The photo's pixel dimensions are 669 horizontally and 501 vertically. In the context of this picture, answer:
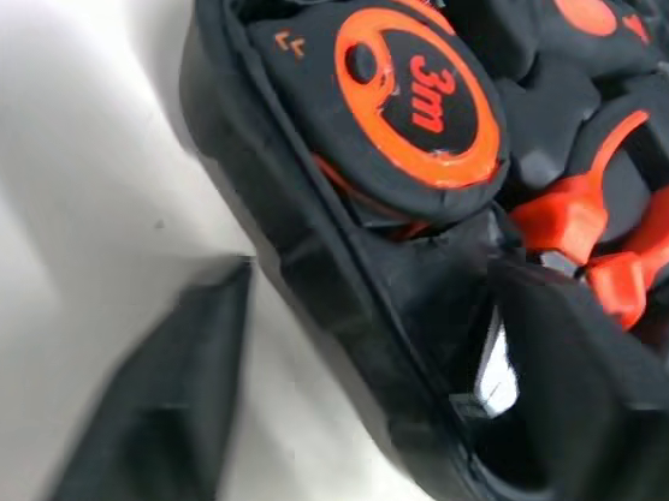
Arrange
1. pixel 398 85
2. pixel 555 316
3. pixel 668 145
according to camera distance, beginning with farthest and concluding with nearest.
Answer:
pixel 668 145 > pixel 398 85 > pixel 555 316

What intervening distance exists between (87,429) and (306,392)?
0.168 ft

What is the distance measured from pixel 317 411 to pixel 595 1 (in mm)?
154

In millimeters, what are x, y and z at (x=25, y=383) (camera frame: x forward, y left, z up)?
(80, 52, -23)

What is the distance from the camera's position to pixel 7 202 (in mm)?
85

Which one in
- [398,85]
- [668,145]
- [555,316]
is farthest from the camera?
[668,145]

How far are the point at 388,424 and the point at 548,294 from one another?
44 mm

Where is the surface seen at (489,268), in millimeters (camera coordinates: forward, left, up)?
(110, -36, -4)

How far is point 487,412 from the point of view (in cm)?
9.7

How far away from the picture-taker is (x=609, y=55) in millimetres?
152

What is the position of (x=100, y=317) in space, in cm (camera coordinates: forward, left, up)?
(8.7, 4.3, -1.2)

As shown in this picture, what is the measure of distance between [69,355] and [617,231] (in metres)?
0.148

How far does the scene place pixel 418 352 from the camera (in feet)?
0.296

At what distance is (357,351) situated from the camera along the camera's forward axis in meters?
0.096

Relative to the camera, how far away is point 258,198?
97 mm

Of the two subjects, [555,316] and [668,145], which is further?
[668,145]

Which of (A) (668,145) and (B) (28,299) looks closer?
(B) (28,299)

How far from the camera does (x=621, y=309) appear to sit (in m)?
0.127

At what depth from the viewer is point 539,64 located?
0.138 metres

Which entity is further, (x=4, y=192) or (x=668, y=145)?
(x=668, y=145)

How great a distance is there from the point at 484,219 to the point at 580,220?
0.028 m

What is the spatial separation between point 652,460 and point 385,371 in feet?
0.147

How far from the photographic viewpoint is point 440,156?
0.331 ft
